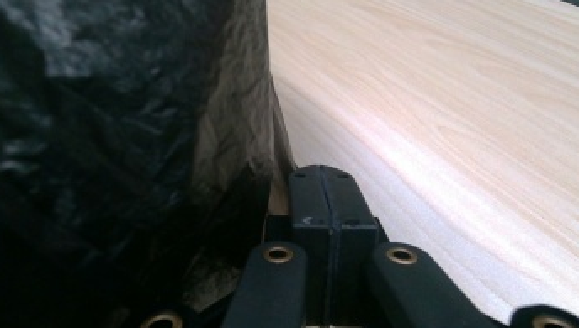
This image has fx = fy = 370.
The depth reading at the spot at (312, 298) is 8.2 cm.
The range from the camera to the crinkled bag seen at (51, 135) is 4.9 cm.
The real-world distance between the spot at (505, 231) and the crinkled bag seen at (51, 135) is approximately 23.4 cm.
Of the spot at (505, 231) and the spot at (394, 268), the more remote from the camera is the spot at (505, 231).
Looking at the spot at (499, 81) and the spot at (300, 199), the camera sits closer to the spot at (300, 199).
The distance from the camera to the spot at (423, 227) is 22.4 cm.
